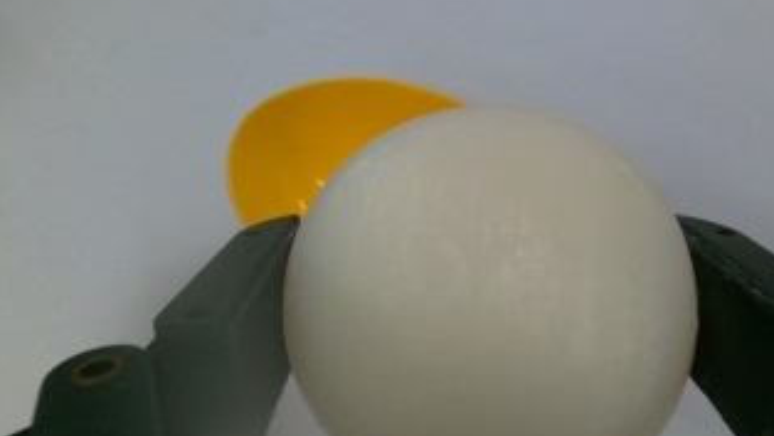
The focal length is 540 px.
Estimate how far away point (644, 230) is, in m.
0.078
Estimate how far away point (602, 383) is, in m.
0.069
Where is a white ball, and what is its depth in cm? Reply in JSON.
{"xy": [489, 316], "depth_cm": 6.9}
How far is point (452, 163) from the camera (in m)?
0.078
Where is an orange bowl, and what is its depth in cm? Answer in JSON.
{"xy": [309, 153], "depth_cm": 18.9}
